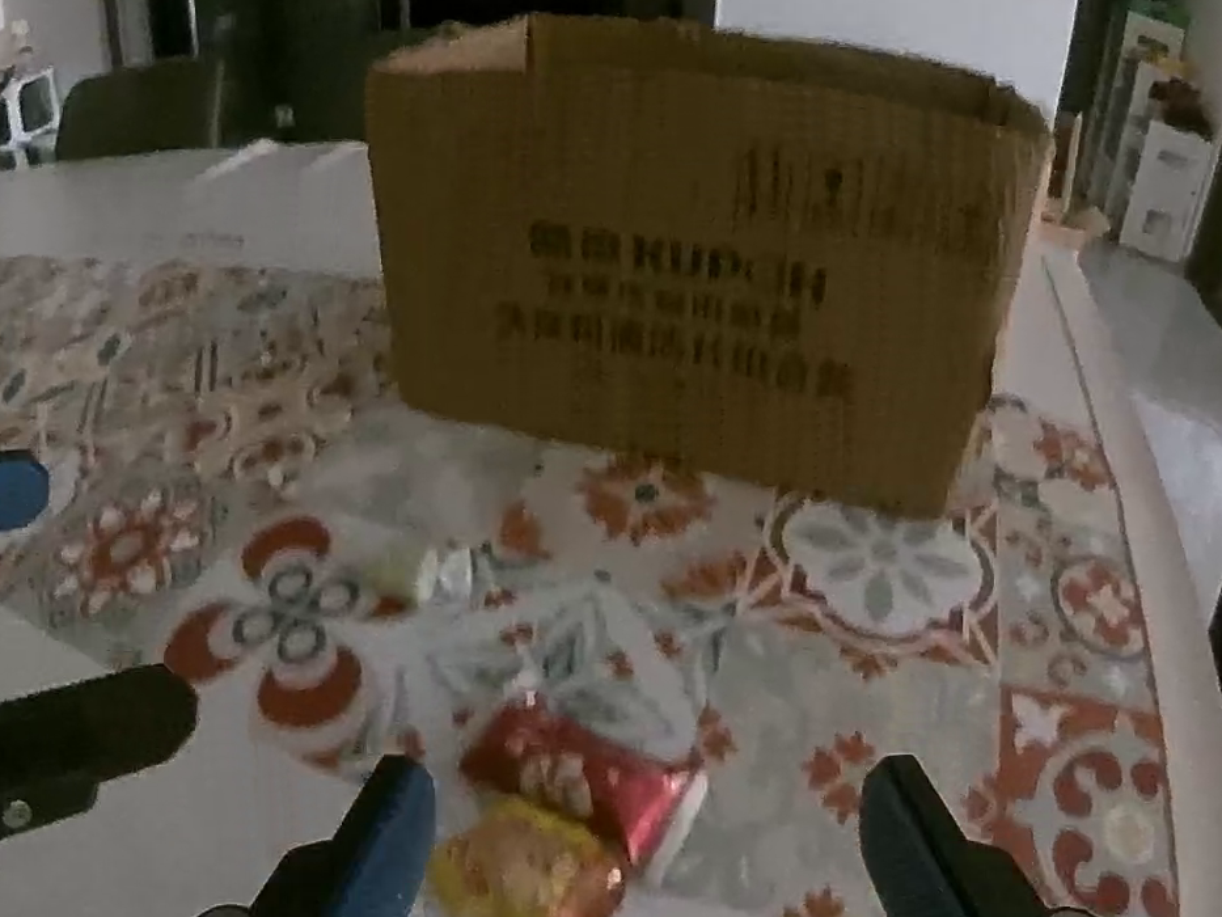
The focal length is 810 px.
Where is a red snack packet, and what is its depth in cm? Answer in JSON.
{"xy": [638, 802], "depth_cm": 19.2}
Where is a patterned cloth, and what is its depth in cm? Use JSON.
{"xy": [231, 453], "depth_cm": 31.6}
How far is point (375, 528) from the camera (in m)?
0.285
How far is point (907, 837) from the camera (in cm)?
9.5
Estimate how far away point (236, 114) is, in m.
1.646
